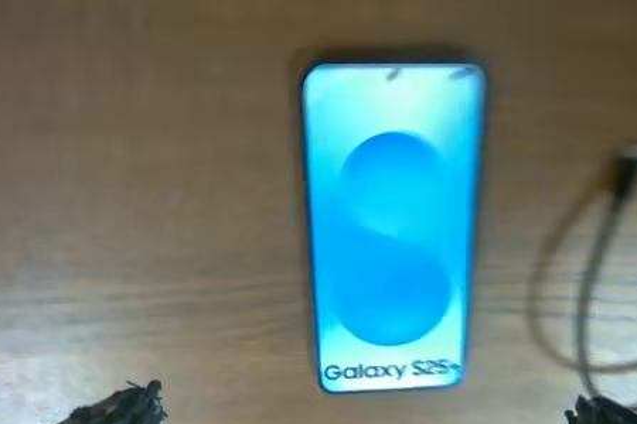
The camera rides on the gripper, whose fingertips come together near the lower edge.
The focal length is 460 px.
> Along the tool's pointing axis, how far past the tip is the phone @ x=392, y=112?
0.129 meters
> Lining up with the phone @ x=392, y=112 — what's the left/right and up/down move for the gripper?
right: 0.007 meters, then up: 0.041 meters
